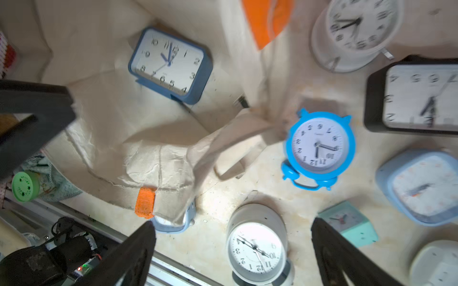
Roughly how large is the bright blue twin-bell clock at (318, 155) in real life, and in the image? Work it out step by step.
Actual size ≈ 13.6 cm
Endpoints: (313, 190), (325, 112)
Size in the image = √((325 - 313)² + (190 - 112)²) = 79 px
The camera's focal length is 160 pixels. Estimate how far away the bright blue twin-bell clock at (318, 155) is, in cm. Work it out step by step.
Depth = focal length × actual size / size in the image = 160 × 13.6 / 79 = 27.5 cm
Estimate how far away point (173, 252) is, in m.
0.354
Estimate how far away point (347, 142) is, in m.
0.255
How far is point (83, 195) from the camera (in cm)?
40.1
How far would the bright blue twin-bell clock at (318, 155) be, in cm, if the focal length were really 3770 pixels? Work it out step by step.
Depth = focal length × actual size / size in the image = 3770 × 13.6 / 79 = 649.0 cm
